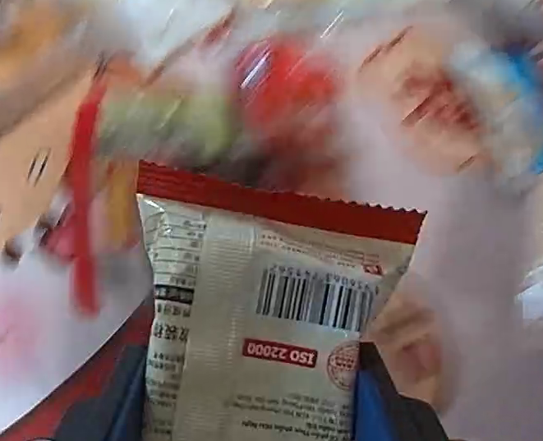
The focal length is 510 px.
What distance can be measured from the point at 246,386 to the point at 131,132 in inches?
4.53

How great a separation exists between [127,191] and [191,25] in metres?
0.103

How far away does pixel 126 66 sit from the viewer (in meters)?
0.231

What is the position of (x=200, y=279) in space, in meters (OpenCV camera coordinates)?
(-0.015, 0.012, 0.104)

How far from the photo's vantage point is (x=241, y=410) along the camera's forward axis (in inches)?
3.83

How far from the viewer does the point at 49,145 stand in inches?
8.26

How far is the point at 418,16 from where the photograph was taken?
272mm

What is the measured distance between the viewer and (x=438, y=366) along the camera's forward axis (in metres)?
0.197

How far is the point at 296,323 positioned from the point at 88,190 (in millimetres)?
110

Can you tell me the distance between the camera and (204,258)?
0.345 ft

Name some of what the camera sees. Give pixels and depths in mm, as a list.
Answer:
- red-and-cream snack packet (262, 333): 102 mm

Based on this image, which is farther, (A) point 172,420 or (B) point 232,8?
(B) point 232,8

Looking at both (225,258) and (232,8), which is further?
(232,8)

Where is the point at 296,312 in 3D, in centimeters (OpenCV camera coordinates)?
(0.5, 1.9, 10.4)

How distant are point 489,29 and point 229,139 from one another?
197 mm

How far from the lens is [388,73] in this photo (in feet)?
0.821

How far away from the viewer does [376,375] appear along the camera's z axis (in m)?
0.099

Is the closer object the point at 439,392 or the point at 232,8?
the point at 439,392
